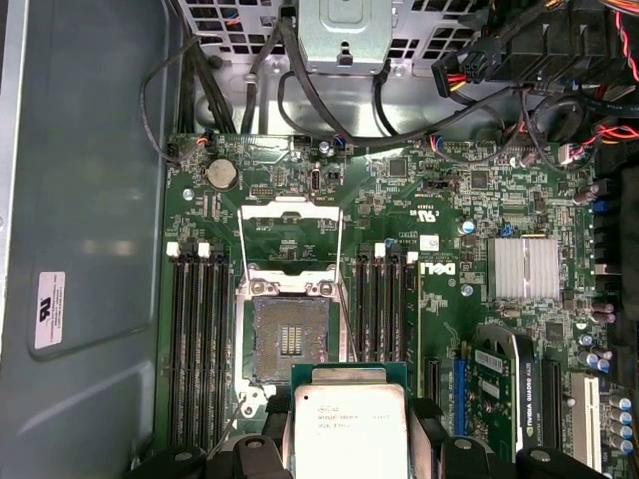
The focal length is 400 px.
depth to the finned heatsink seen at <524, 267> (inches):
10
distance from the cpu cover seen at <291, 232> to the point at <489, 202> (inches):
6
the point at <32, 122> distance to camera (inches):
5
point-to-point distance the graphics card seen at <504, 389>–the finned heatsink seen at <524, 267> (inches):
4
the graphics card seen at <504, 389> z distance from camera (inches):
8
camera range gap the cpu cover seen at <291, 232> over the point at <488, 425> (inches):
2
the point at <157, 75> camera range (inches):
10
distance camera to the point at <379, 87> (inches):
11
